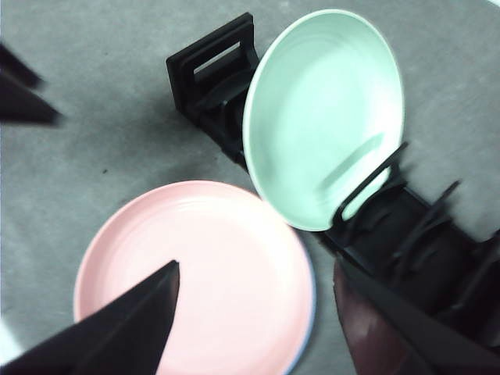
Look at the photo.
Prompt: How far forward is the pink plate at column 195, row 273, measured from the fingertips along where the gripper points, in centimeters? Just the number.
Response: 18.2

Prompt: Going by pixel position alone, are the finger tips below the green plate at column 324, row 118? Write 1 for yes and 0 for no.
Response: 1

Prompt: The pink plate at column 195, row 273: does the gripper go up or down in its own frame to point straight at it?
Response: down

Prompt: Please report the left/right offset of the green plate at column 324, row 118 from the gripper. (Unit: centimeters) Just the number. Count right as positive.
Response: 6.8

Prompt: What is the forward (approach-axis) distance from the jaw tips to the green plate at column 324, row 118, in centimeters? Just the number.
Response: 24.7

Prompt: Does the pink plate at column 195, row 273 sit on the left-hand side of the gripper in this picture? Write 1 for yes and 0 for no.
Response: 1

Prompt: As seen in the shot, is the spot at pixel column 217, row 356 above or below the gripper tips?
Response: below

